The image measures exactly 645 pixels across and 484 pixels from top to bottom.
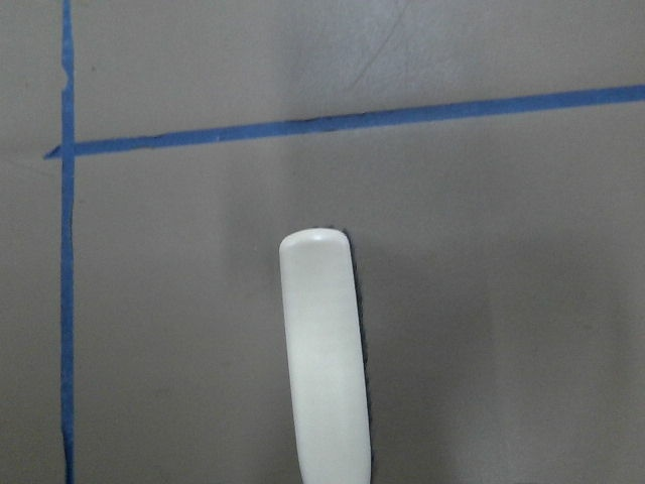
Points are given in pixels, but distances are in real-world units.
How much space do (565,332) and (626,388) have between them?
0.046 m

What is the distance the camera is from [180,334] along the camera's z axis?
12.43 inches

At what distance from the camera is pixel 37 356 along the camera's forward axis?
1.083 ft

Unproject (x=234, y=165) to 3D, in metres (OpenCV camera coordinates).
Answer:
(-0.061, -0.051, 0.318)

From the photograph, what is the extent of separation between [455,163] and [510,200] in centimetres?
4.1

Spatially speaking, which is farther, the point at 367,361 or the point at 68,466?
the point at 68,466

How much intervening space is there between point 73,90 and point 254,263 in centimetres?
18.7

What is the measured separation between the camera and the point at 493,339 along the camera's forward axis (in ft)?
0.941

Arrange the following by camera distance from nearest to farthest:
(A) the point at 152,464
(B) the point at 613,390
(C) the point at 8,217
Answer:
(B) the point at 613,390, (A) the point at 152,464, (C) the point at 8,217

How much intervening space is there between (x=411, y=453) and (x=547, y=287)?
0.132 meters

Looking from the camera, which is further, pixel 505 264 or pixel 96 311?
pixel 96 311

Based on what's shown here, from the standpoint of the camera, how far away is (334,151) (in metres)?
0.308

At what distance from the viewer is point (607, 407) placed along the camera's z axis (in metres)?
0.275

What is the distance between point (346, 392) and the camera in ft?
0.794

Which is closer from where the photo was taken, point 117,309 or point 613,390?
point 613,390

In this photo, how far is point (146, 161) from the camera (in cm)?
32.7

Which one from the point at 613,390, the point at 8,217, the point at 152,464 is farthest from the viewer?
the point at 8,217

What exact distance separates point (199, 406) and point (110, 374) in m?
0.067

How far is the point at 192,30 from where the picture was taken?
328 millimetres

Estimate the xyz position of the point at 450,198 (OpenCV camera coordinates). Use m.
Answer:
(0.081, -0.027, 0.296)

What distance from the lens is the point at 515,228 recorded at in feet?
0.948

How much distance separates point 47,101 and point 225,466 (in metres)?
0.288

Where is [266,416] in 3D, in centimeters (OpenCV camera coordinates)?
(-3.7, 11.5, 30.4)
